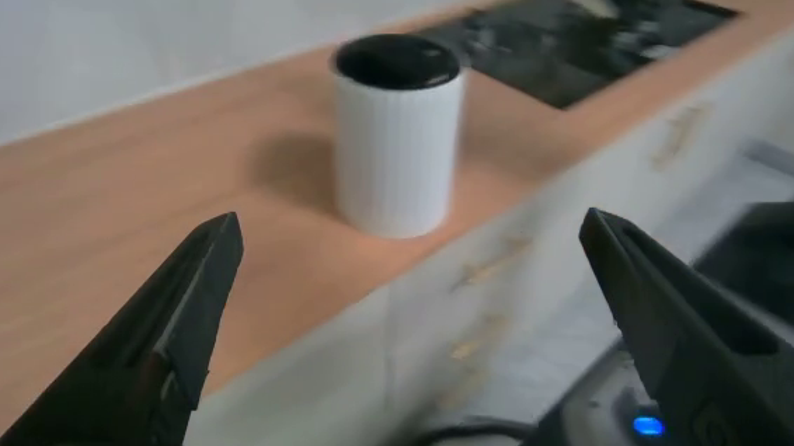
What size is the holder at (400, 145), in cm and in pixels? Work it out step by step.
Real size ≈ 24.0 cm
Opposite edges: (400, 34), (400, 237)
Apparent size = 237 - 34 = 203 px
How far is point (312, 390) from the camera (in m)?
0.611
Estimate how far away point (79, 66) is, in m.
0.726
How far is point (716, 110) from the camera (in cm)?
108.3
